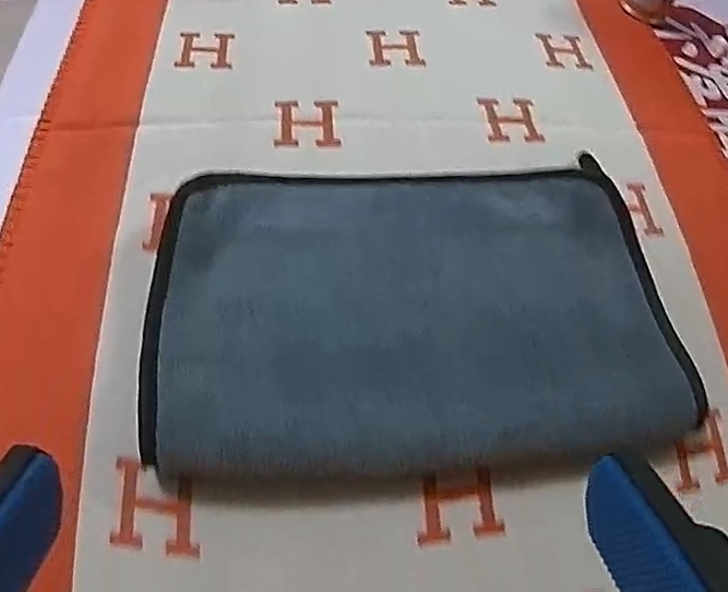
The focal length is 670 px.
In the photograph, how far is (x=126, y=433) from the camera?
32.8cm

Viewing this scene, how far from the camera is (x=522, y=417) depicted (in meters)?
0.33

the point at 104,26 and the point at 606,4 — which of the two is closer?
the point at 104,26

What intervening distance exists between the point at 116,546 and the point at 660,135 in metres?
0.47

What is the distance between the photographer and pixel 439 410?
0.33 m

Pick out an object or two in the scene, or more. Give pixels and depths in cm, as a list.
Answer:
- grey towel [408,322]: 36.3 cm

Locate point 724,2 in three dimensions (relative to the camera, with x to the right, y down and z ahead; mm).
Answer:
(419, -327, 636)

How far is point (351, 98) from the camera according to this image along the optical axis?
47.4 centimetres

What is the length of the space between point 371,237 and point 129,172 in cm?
16.8

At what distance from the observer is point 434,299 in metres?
0.37

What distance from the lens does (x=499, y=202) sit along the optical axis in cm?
42.0

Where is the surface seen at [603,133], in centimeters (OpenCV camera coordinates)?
(18.4, -12.2, 48.0)

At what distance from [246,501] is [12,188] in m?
0.27

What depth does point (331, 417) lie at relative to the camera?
32.2 centimetres

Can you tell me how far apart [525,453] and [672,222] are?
0.727ft

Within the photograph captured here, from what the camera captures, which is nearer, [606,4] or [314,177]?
[314,177]

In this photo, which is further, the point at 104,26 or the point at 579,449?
the point at 104,26

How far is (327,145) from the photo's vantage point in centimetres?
44.7
